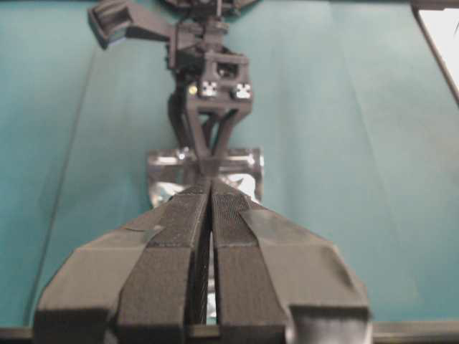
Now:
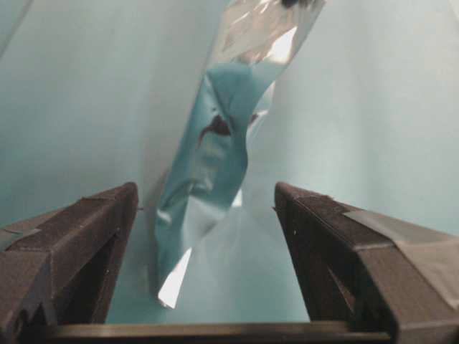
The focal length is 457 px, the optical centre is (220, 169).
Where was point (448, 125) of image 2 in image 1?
[342, 173]
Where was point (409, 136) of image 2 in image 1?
[316, 185]
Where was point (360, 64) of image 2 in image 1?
[288, 140]
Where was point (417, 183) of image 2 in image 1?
[319, 214]
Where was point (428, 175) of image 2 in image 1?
[326, 207]
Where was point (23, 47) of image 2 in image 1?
[89, 161]
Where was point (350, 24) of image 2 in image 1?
[282, 112]
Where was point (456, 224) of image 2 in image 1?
[340, 234]
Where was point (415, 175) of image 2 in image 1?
[318, 209]
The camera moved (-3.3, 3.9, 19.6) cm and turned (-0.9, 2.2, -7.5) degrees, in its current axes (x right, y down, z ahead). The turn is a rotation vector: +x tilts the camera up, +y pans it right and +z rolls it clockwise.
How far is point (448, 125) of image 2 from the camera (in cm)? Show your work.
Match in image 1: (342, 173)
Lens distortion: small
With the camera's turn undone = (342, 173) rotated by (0.9, -2.2, 7.5) degrees = (322, 180)
Parallax in x = 322 − 448 = -126 px
Pixels from centre = 322 − 220 = 102 px
Depth = (focal length × move right − pixels from centre × move ahead) / parallax = (457 × (-3.3) − 102 × 19.6) / (-126) = (-1508.1 − 1999.2) / (-126) = -3507.3 / (-126) = 27.8 cm
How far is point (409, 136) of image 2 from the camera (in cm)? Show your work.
Match in image 1: (316, 185)
Lens distortion: small
With the camera's turn undone = (316, 185) rotated by (0.9, -2.2, 7.5) degrees = (295, 189)
Parallax in x = 295 − 409 = -114 px
Pixels from centre = 295 − 220 = 75 px
Depth = (focal length × move right − pixels from centre × move ahead) / parallax = (457 × (-3.3) − 75 × 19.6) / (-114) = (-1508.1 − 1470) / (-114) = -2978.1 / (-114) = 26.1 cm
